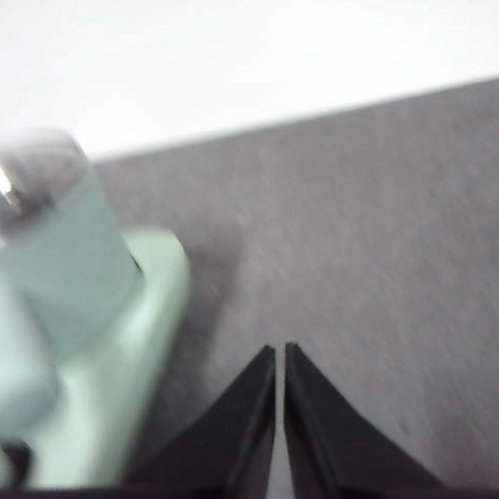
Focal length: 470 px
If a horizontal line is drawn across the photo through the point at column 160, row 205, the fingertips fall below it.
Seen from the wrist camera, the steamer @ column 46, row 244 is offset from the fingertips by 12 centimetres left.
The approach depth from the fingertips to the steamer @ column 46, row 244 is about 13 centimetres.
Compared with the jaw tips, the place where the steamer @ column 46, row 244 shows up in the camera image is higher.
